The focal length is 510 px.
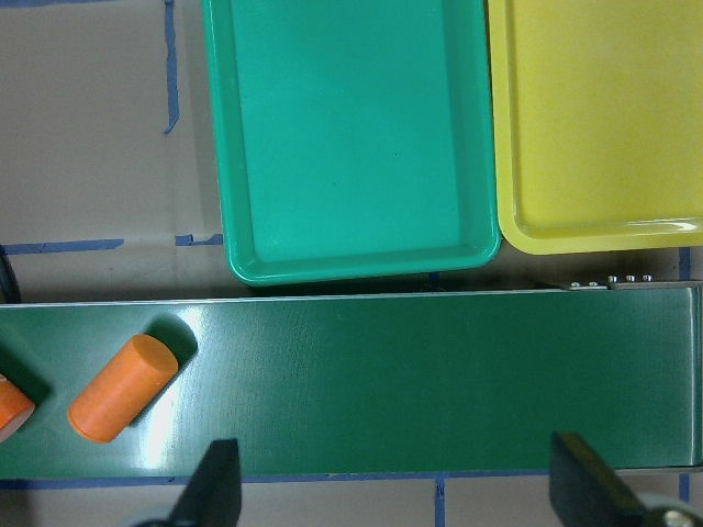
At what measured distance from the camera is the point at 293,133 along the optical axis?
48.3cm

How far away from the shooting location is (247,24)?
47.9 centimetres

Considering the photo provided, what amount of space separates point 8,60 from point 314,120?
0.304m

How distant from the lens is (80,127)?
49.3 centimetres

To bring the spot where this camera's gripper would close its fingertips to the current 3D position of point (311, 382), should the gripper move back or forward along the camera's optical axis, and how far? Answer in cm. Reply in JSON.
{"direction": "forward", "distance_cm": 26.6}

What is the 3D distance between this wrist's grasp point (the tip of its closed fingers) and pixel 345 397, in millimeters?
272

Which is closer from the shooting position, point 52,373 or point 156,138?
point 52,373

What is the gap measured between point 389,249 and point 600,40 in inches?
10.79

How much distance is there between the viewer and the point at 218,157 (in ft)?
1.522

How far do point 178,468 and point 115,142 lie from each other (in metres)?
0.308

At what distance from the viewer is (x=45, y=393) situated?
0.437m

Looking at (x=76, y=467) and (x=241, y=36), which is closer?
(x=76, y=467)

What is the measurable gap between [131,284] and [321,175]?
215mm

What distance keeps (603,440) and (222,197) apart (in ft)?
1.277

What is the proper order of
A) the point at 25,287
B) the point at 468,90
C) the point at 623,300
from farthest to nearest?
the point at 25,287
the point at 468,90
the point at 623,300

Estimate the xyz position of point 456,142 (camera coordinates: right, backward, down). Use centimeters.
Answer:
(9.6, -47.9, -11.4)

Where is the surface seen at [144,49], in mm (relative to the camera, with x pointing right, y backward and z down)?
(-200, -487, -204)

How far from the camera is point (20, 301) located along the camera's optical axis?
505 mm

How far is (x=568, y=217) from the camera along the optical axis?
480 mm

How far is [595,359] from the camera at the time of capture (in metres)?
0.419

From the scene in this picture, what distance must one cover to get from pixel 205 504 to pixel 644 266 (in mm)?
484

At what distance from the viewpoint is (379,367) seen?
0.424 meters

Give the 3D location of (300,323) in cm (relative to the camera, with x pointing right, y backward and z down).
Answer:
(-4.4, -42.4, 5.0)

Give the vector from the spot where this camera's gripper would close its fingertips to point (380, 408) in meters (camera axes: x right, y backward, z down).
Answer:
(0.011, -0.265, 0.063)

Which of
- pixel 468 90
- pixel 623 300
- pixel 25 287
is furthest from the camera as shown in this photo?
pixel 25 287

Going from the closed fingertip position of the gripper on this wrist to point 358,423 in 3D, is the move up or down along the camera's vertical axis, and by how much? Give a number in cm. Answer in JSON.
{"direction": "down", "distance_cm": 7.6}

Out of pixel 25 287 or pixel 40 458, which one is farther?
pixel 25 287
